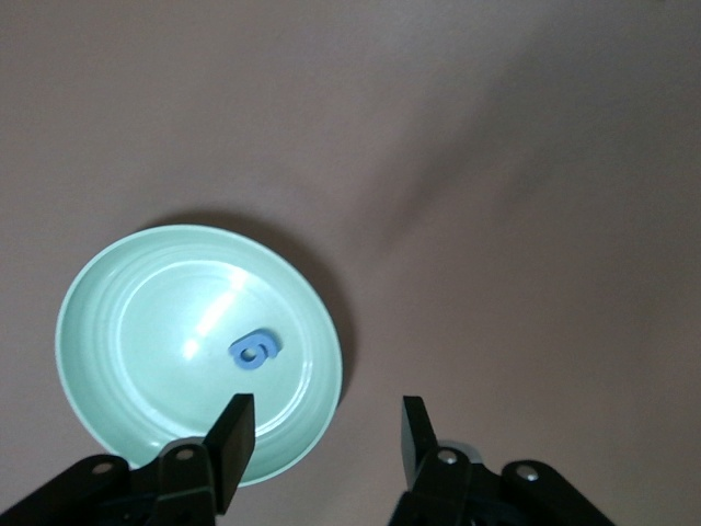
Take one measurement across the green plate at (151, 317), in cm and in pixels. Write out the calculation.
True span ≈ 19.6 cm
Edges: (57, 328), (341, 373)
Span in the image = √((341 - 57)² + (373 - 328)²) = 288 px
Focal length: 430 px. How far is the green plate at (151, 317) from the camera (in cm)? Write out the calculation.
Depth = focal length · true span / span in the image = 430 · 19.6 / 288 = 29.3 cm
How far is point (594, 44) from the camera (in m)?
0.26
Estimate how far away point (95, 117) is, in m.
0.28
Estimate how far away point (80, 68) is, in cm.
27.4
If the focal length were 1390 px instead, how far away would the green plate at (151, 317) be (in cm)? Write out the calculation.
Depth = focal length · true span / span in the image = 1390 · 19.6 / 288 = 94.6 cm
